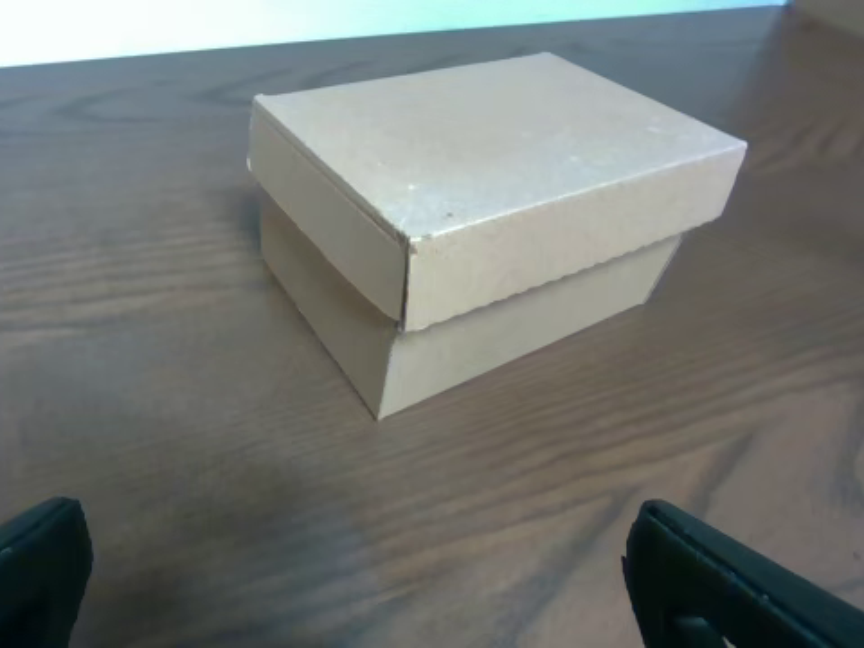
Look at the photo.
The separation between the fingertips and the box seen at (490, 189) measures 164 millimetres.
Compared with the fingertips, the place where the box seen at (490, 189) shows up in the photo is higher.
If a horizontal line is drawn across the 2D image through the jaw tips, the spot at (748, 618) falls below it.
